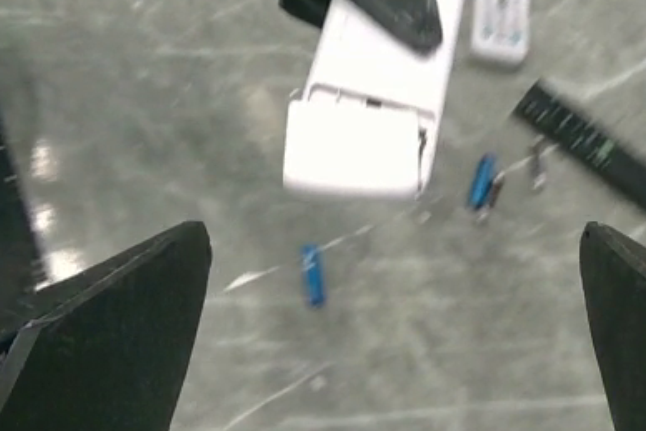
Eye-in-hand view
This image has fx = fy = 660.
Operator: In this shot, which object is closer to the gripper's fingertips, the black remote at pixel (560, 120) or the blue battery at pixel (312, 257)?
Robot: the blue battery
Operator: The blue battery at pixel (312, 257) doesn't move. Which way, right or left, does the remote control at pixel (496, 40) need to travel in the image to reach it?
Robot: left
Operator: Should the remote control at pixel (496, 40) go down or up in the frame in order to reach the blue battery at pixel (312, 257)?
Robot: down
